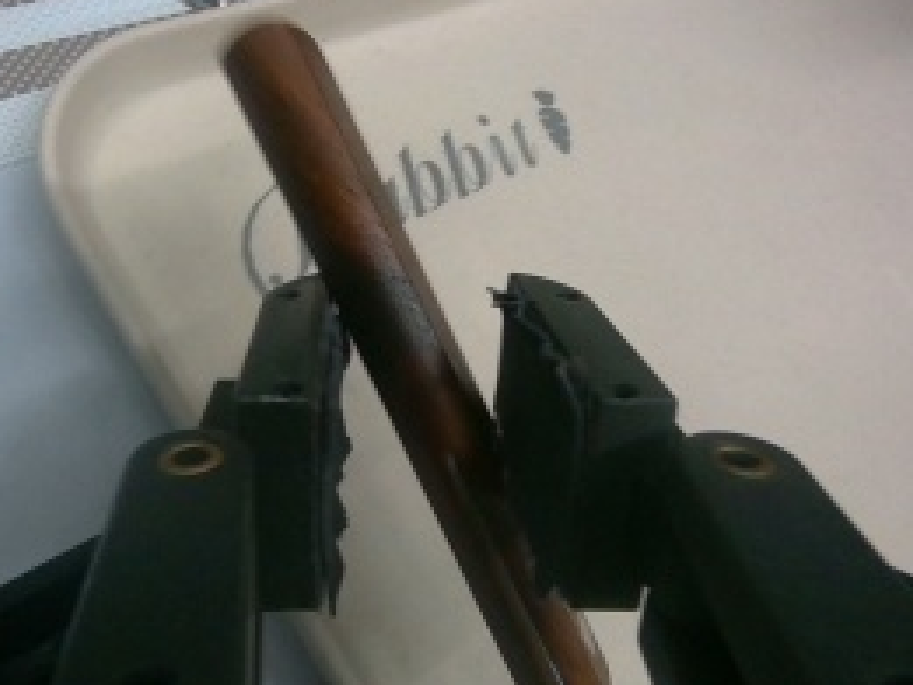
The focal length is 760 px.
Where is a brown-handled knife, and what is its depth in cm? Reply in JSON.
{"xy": [292, 96], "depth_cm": 9.3}
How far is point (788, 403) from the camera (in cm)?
18.1
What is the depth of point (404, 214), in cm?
16.7
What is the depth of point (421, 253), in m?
0.164
